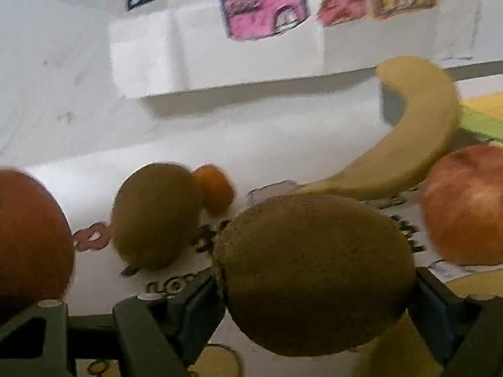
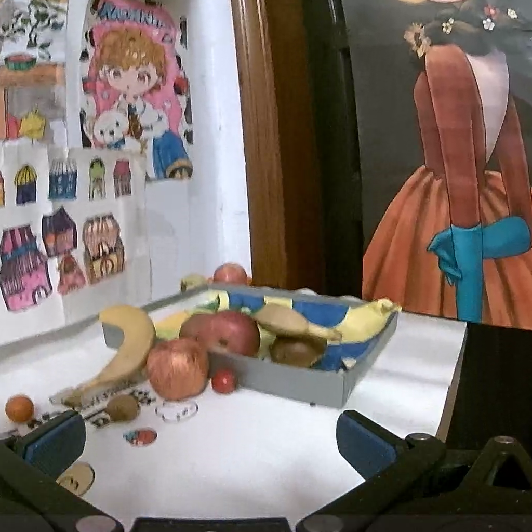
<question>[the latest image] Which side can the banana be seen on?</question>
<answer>left</answer>
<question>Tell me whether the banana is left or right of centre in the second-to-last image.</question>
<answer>right</answer>
